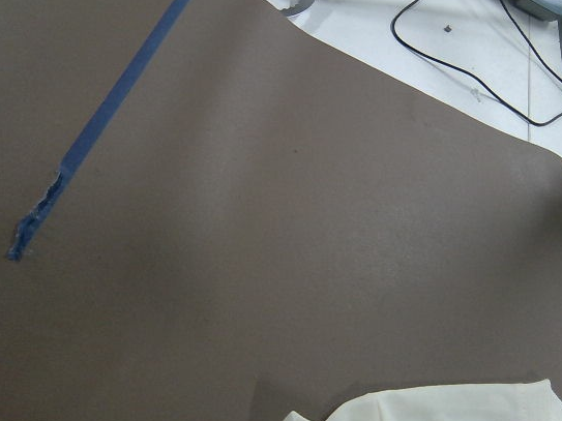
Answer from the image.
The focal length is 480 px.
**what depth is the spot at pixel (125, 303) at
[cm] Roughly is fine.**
26 centimeters

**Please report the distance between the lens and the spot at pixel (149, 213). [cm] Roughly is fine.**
28 centimeters

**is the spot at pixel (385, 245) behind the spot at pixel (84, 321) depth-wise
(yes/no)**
yes

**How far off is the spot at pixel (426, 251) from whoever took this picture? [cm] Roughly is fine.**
33 centimeters

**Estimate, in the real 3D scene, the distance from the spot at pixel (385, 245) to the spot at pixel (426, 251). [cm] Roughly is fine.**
3 centimeters

